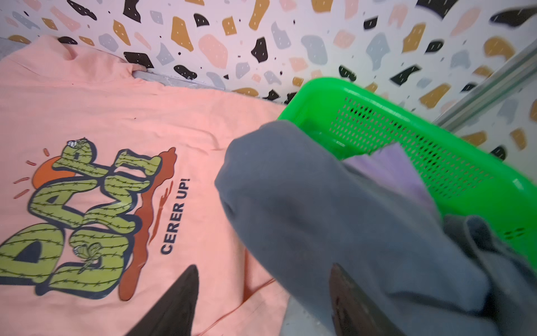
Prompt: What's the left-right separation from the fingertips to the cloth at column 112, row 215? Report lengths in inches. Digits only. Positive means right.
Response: -8.1

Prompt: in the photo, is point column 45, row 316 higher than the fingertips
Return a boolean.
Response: False

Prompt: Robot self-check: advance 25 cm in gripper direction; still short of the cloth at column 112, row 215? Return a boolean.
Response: False

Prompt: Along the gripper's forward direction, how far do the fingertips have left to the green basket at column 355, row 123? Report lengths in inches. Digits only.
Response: 10.5

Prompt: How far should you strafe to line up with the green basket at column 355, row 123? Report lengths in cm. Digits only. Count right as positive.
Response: 16.5

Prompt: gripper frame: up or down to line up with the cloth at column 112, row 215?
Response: down

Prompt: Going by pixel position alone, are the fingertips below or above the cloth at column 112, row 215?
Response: Below

